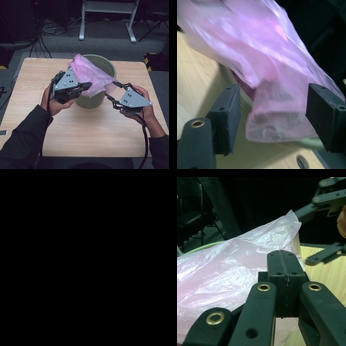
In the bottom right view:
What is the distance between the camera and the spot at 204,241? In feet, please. ~7.1 feet
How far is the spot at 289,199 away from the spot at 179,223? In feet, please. ~4.5 feet
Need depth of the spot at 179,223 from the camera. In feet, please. ~6.1 feet
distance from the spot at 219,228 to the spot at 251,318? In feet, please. ~7.4 feet
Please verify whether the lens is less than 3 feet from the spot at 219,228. no
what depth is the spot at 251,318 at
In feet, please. ~0.2 feet
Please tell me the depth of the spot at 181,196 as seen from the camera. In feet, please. ~6.8 feet
